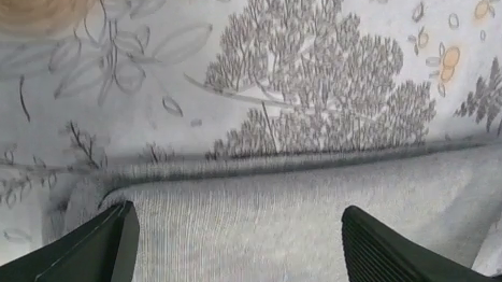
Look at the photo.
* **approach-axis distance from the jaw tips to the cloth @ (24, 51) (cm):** 1.4
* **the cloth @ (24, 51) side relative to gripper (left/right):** left
